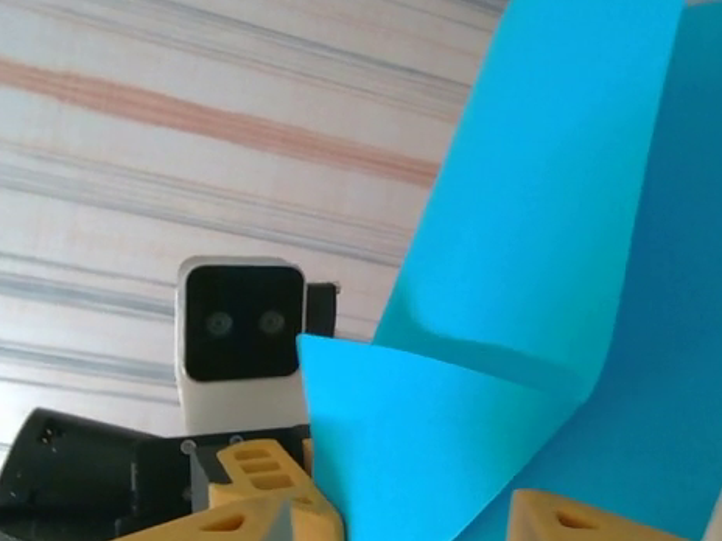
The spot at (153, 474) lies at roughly 198 mm from the camera.
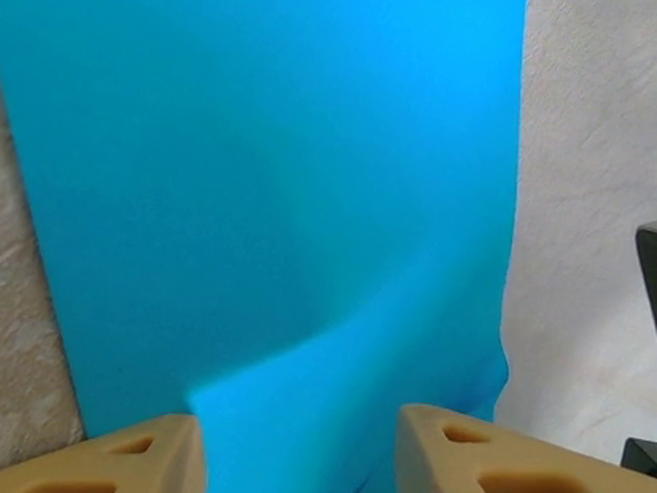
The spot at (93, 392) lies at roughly 79 mm from the camera.
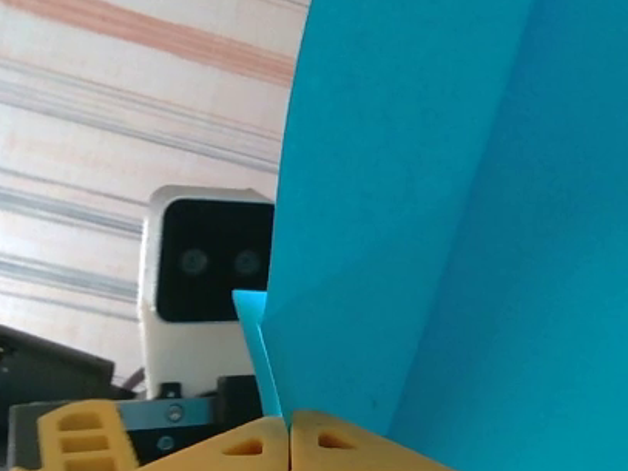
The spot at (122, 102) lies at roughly 671 mm from the camera.
